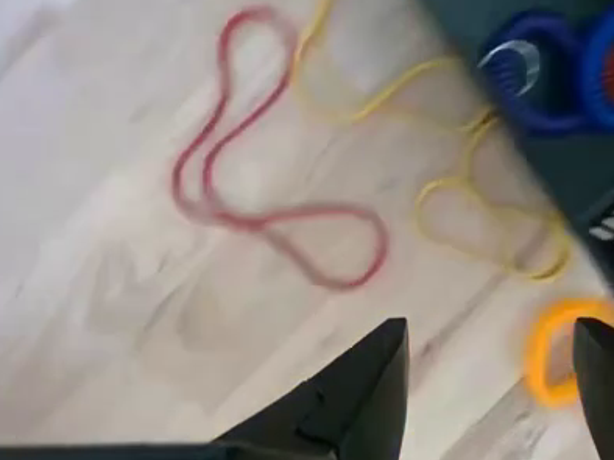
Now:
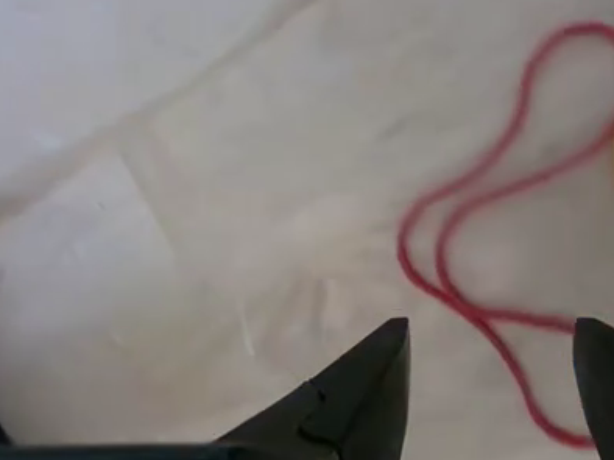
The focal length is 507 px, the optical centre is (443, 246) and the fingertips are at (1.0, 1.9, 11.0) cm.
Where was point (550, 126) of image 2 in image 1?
[250, 80]
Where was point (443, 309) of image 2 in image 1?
[226, 230]
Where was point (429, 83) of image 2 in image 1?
[151, 75]
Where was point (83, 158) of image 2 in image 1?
out of view
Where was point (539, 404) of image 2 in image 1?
[318, 271]
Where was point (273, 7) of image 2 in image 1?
[0, 52]
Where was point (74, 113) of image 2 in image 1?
out of view
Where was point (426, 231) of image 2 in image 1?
[192, 176]
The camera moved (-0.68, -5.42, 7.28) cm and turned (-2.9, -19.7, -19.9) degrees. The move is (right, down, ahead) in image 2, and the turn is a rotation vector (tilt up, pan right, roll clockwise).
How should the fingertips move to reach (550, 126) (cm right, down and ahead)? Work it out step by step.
Same point in image 1: (250, 80)
Lens distortion: small
With the camera's turn undone = (250, 80) rotated by (2.9, 19.7, 19.9) degrees = (497, 35)
Shift in y = 35 - 126 = -91 px
Pixels from centre = 35 - 246 = -211 px
Depth = (focal length * move down - pixels from centre * move ahead) / shift = (507 * (-5.42) - (-211) * 7.28) / (-91) = (-2747.94 - (-1536.08)) / (-91) = -1211.86 / (-91) = 13.3 cm
Right of the camera = (x - centre x) * depth / focal length = (550 - 443) * 13.3 / 507 = 2.8 cm
Down from the camera = (y - centre y) * depth / focal length = (126 - 246) * 13.3 / 507 = -3.1 cm
Offset = (right, down, depth) - fingertips = (2.8, -3.1, 13.3) - (1.0, 1.9, 11.0) = (1.8, -5.0, 2.3) cm
If I closed now, would that point be between the fingertips? no
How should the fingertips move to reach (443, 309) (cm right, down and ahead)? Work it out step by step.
Same point in image 1: (226, 230)
Lens distortion: small
With the camera's turn undone = (226, 230) rotated by (2.9, 19.7, 19.9) degrees = (429, 168)
Shift in y = 168 - 309 = -141 px
Pixels from centre = 168 - 246 = -78 px
Depth = (focal length * move down - pixels from centre * move ahead) / shift = (507 * (-5.42) - (-78) * 7.28) / (-141) = (-2747.94 - (-567.84)) / (-141) = -2180.1 / (-141) = 15.5 cm
Right of the camera = (x - centre x) * depth / focal length = (443 - 443) * 15.5 / 507 = 0.0 cm
Down from the camera = (y - centre y) * depth / focal length = (309 - 246) * 15.5 / 507 = 1.9 cm
Offset = (right, down, depth) - fingertips = (0.0, 1.9, 15.5) - (1.0, 1.9, 11.0) = (-1.0, 0.0, 4.5) cm
If I closed now, would that point be between the fingertips? no
